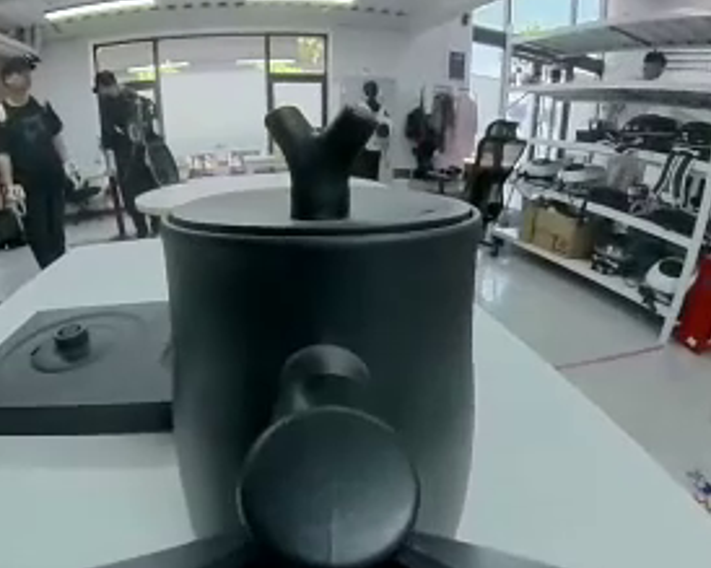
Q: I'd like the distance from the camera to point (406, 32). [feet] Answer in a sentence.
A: From where the picture was taken, point (406, 32) is about 16.2 ft away.
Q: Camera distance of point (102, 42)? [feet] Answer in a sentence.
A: The estimated depth of point (102, 42) from the camera is 13.4 ft.
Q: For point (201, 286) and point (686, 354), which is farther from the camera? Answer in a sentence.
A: As for point (201, 286) and point (686, 354), the farther away is point (686, 354).
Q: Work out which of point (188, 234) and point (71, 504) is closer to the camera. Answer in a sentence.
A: In this photo, of point (188, 234) and point (71, 504), the one closer to the camera is point (188, 234).
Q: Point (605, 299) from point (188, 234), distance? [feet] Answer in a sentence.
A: The distance separating point (605, 299) and point (188, 234) is roughly 9.7 ft.
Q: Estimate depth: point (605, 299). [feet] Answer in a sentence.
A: Looking through the camera, point (605, 299) is about 8.1 ft away.
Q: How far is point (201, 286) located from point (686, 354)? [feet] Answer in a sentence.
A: Measured point to point, point (201, 286) and point (686, 354) are 8.5 ft apart.
